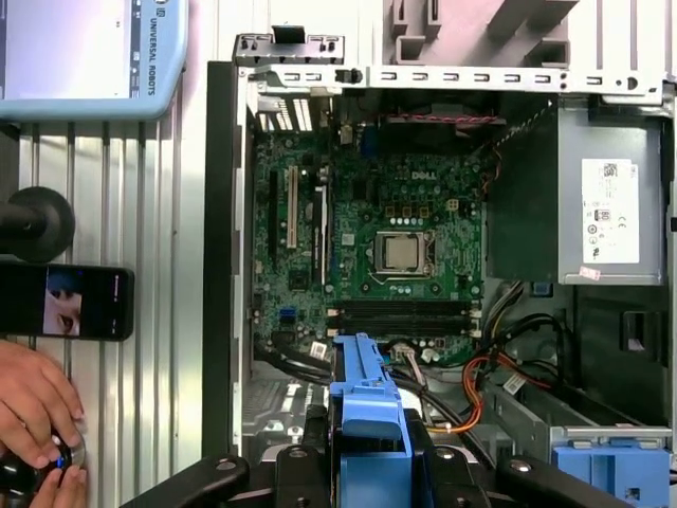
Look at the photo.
Q: quick q: the phone at (65, 302) under 300 mm from the cam? Return a boolean.
A: false
Q: From the camera's point of view, is the spot at pixel (183, 488) or the pendant at (91, 53) farther away?
A: the pendant at (91, 53)
Q: Guess how far the motherboard at (370, 242) is from the lens.
A: 446 mm
Q: What is the depth value of the spot at pixel (616, 54)?
A: 472 mm
Q: Camera-to-spot at pixel (516, 149) range?
A: 383 mm
Q: What is the distance between the motherboard at (370, 242) and the spot at pixel (516, 149), measured point to point?
A: 167 mm
Q: Please compute the straight-line distance between the spot at pixel (346, 481) and the phone at (65, 302).
A: 444 mm
